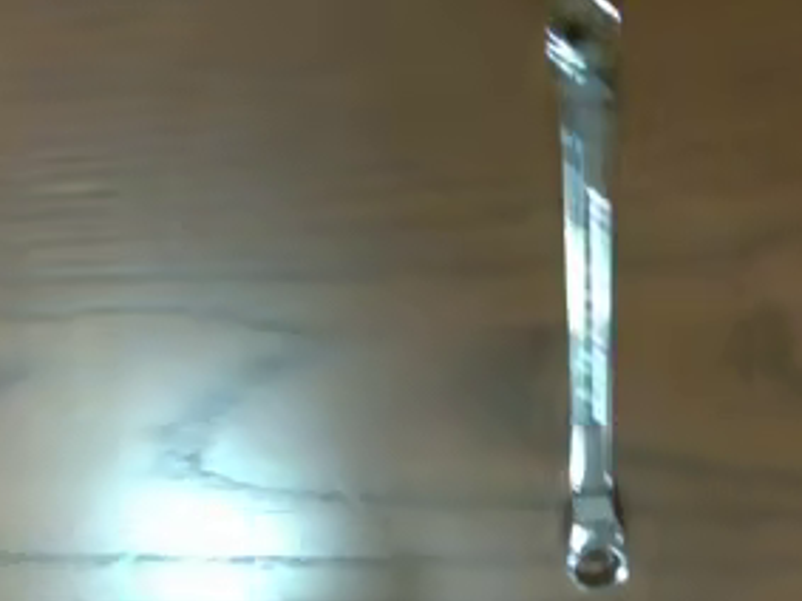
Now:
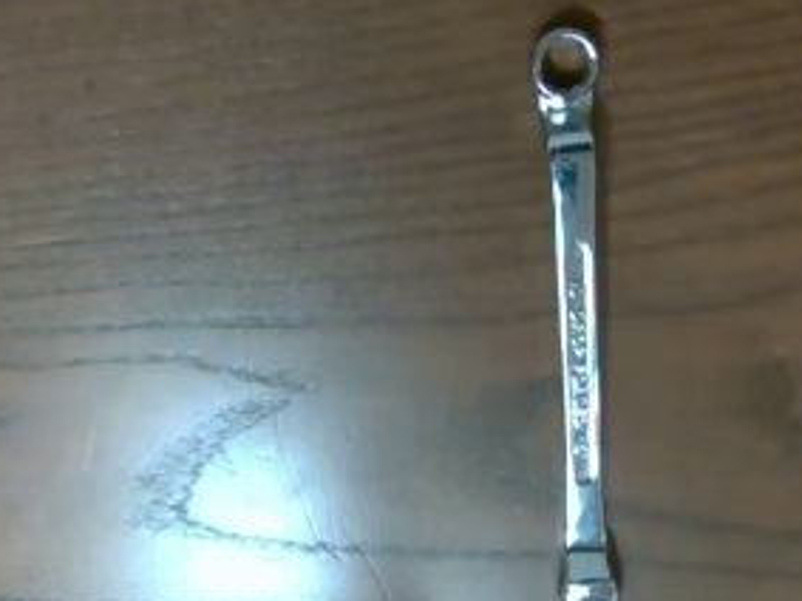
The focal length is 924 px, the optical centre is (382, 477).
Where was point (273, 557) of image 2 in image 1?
[285, 507]
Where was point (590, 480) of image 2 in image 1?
[596, 424]
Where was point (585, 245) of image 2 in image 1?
[594, 193]
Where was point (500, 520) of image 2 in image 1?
[507, 466]
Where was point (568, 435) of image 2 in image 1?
[574, 380]
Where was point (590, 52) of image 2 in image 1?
[600, 2]
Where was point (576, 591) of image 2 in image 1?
[582, 534]
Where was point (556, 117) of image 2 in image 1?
[567, 66]
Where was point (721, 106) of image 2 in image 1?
[721, 62]
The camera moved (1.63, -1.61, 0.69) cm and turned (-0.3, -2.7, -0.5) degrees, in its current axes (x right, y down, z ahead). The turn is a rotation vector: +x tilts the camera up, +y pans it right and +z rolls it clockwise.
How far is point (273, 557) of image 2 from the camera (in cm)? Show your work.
In image 1: (285, 507)
Lens distortion: small
With the camera's turn undone = (285, 507) rotated by (0.3, 2.7, 0.5) degrees = (329, 501)
Shift in x = 329 - 273 = 56 px
Pixels from centre = 329 - 382 = -53 px
Depth = (focal length * move right - pixels from centre * move ahead) / shift = (924 * 1.63 - (-53) * 0.69) / 56 = (1506.12 - (-36.57)) / 56 = 1542.69 / 56 = 27.5 cm
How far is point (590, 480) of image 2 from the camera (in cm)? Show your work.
In image 1: (596, 424)
Lens distortion: small
With the camera's turn undone = (596, 424) rotated by (0.3, 2.7, 0.5) degrees = (643, 421)
Shift in y = 421 - 480 = -59 px
Pixels from centre = 421 - 477 = -56 px
Depth = (focal length * move down - pixels from centre * move ahead) / shift = (924 * (-1.61) - (-56) * 0.69) / (-59) = (-1487.64 - (-38.64)) / (-59) = -1449 / (-59) = 24.6 cm
